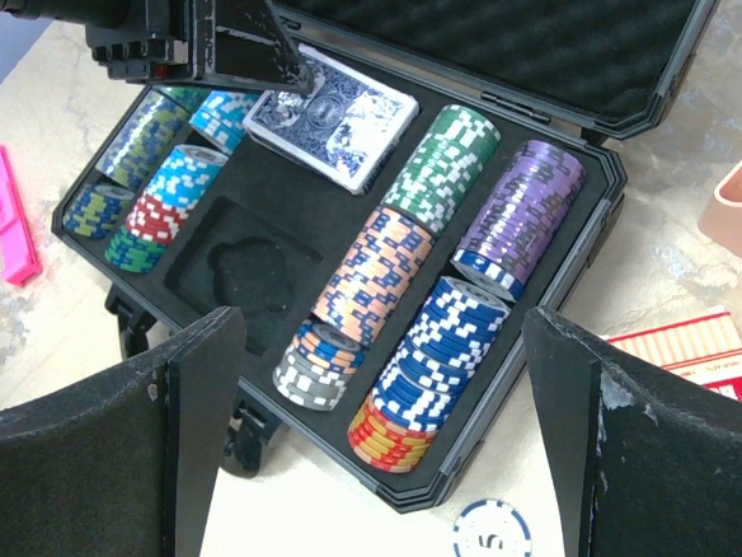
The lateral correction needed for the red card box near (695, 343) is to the right.
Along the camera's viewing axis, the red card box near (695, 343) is 27.1 centimetres out.
